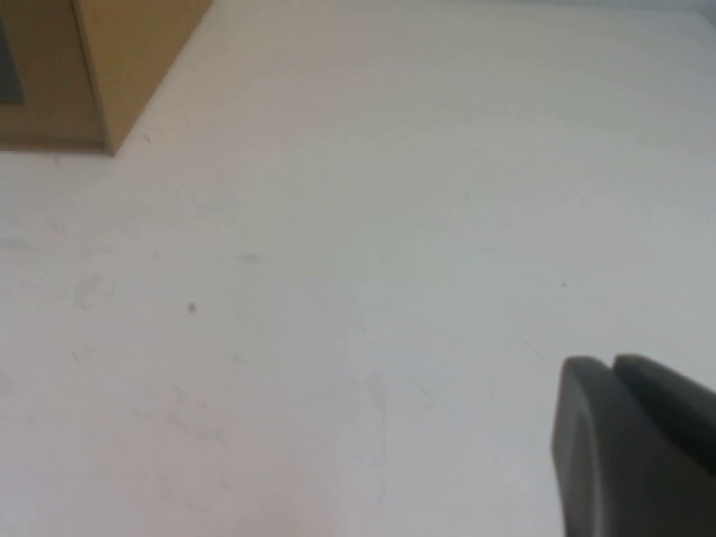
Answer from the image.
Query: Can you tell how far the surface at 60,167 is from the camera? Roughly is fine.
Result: 442 millimetres
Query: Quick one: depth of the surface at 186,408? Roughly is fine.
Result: 292 millimetres
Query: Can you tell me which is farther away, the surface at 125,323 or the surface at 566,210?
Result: the surface at 566,210
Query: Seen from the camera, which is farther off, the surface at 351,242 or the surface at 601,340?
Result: the surface at 351,242
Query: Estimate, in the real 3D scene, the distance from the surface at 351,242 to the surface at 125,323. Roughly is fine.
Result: 128 millimetres
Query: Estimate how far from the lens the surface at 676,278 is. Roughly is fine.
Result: 355 millimetres
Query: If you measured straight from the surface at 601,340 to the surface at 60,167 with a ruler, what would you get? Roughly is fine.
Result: 344 millimetres
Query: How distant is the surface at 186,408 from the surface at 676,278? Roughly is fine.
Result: 254 millimetres
